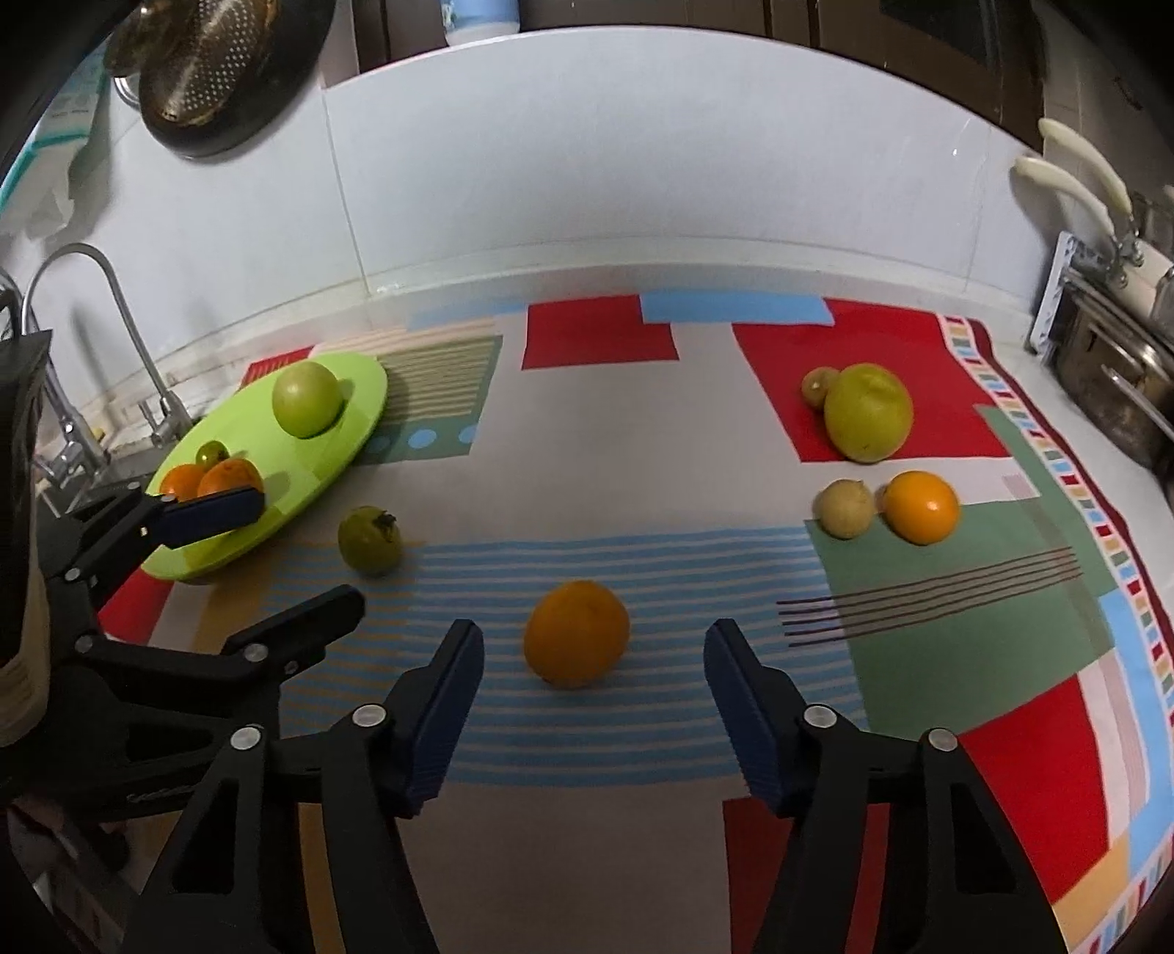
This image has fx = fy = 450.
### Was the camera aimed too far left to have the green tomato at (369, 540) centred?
no

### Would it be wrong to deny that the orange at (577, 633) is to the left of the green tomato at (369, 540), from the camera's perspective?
no

